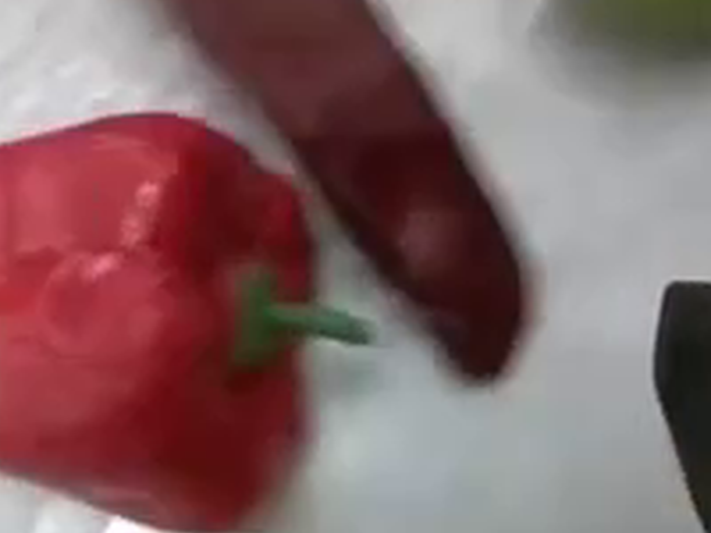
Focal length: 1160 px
> how far between the red bell pepper at pixel (104, 318) and the surface at (559, 239)
In inches, please.
4.0 inches
> How far is the dark red chili at pixel (321, 108) from me, looking through this camera? In inches, please.
8.4 inches
> Estimate the distance that separates the dark red chili at pixel (321, 108) and the surface at (634, 428). In inches, please.
3.4 inches
> Taking 3 inches as the threshold, is the red bell pepper at pixel (104, 318) beyond it from the camera? Reply YES or NO.
YES
> Please report the distance between the lens and the surface at (559, 239). In inches, please.
9.5 inches
> I want to know how far the surface at (463, 403) is from the camera. In inches, please.
9.2 inches
